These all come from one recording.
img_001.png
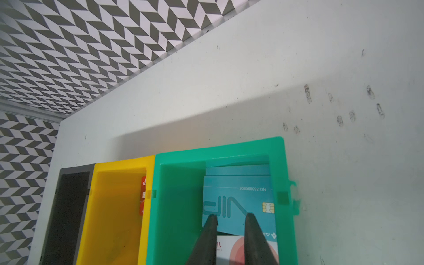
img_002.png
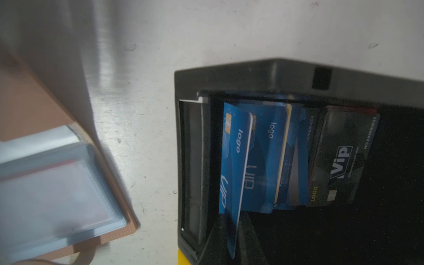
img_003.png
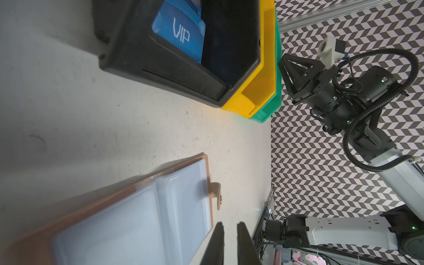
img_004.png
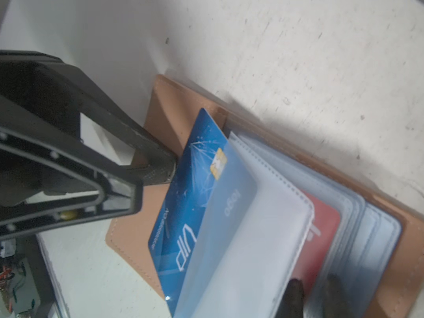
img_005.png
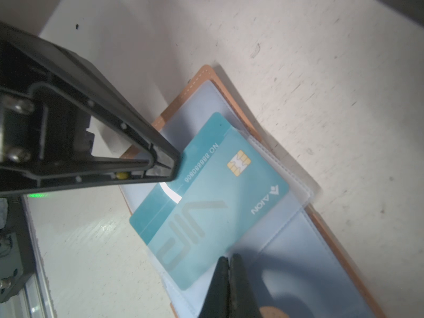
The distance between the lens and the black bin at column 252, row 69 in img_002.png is 2.2 inches.
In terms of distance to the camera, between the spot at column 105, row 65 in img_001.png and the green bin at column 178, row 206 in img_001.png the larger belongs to the spot at column 105, row 65 in img_001.png.
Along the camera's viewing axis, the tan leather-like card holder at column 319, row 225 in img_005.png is 3.2 inches out.
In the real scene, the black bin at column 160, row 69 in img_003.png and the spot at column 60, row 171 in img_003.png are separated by 3.0 inches, point to point.
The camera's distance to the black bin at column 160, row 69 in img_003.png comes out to 3.7 inches.
